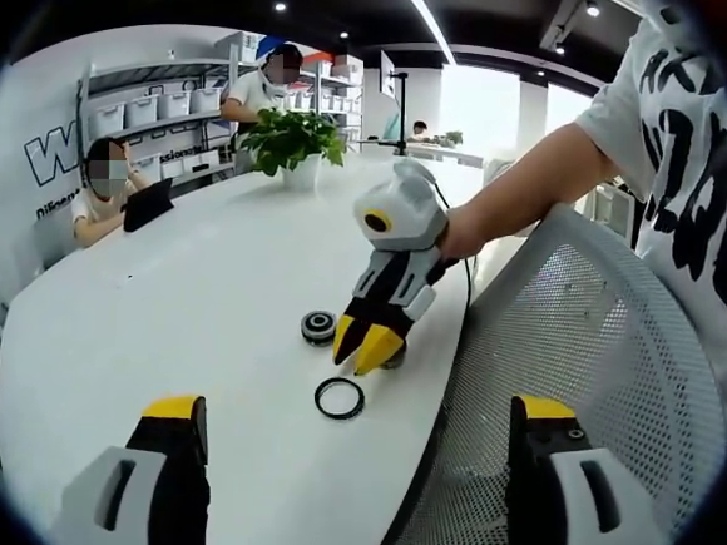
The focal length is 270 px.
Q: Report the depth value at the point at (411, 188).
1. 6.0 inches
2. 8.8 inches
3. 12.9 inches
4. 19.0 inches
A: 2.
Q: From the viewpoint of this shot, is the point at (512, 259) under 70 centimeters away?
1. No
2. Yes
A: 2.
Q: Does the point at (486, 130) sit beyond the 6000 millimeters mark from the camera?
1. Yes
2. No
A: 2.
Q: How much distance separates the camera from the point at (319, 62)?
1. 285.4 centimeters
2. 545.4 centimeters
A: 1.
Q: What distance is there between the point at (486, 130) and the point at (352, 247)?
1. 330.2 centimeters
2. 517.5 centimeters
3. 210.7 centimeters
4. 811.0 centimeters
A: 2.
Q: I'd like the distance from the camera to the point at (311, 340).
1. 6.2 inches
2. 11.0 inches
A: 2.
